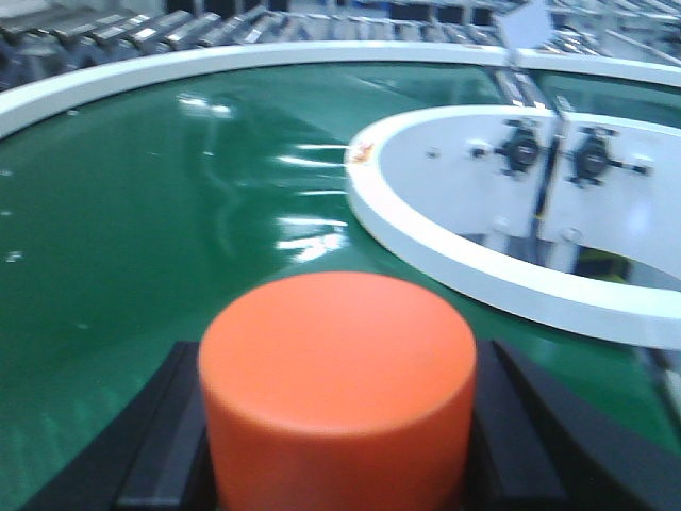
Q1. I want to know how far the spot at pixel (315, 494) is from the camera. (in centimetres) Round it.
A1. About 8 cm

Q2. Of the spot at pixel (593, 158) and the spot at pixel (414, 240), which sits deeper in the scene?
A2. The spot at pixel (593, 158)

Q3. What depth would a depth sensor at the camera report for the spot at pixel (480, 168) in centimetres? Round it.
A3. About 92 cm

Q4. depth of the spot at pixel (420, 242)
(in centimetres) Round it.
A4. About 51 cm

